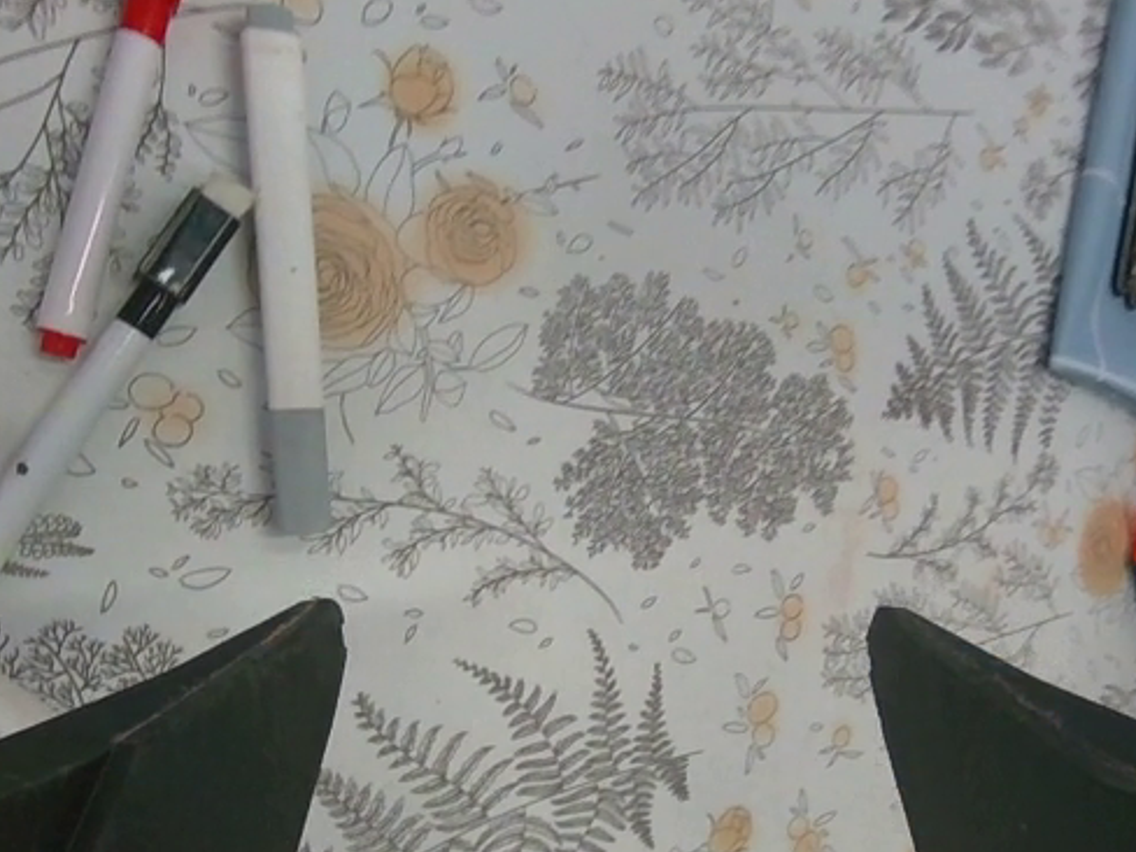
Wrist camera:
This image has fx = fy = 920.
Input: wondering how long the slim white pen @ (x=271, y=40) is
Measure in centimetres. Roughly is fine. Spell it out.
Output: twelve centimetres
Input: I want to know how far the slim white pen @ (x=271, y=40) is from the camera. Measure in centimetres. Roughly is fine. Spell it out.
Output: twenty centimetres
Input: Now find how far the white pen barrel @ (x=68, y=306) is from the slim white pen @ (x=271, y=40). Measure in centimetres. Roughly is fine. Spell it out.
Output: seven centimetres
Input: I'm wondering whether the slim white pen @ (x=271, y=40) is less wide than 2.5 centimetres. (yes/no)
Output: yes
